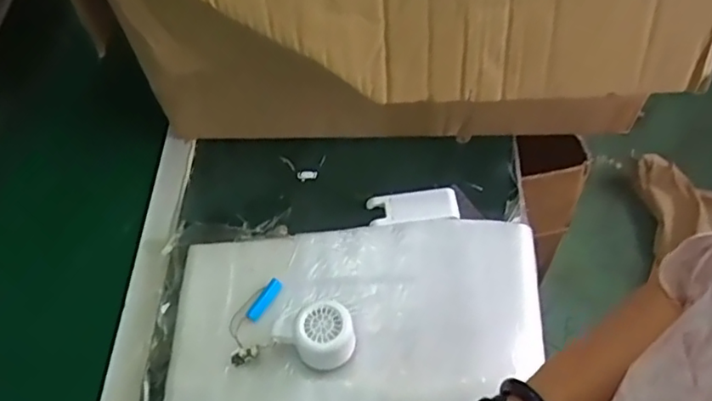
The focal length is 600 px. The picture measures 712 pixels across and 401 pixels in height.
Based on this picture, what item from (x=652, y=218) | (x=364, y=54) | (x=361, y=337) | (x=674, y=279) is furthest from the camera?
(x=652, y=218)

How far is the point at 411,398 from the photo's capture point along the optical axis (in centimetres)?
59.7

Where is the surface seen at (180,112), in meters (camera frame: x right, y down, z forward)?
(-0.210, -0.105, 0.722)

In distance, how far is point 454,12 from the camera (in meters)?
0.51

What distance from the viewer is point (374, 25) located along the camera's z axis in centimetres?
53.6

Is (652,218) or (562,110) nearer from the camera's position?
(562,110)

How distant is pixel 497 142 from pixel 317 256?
0.26 metres

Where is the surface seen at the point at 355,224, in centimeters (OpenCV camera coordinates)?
(0.0, 2.8, 69.5)

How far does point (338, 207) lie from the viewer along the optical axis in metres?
0.71

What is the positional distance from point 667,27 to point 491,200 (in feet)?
1.07

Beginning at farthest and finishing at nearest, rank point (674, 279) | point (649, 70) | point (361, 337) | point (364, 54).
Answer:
point (649, 70) > point (361, 337) > point (364, 54) > point (674, 279)

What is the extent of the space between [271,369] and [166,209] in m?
0.24

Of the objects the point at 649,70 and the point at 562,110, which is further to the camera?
the point at 649,70

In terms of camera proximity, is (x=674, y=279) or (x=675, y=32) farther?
(x=675, y=32)

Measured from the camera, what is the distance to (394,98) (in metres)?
0.58

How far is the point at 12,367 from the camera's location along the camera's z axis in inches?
32.56

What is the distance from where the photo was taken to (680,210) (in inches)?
55.21

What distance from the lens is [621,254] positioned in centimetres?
147.5

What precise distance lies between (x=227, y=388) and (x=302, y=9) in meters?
0.36

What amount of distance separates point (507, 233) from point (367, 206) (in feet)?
0.53

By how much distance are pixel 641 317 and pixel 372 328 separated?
0.27 metres

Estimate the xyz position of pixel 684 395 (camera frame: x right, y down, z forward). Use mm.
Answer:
(145, 86, 266)

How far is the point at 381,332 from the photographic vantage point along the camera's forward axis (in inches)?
24.40
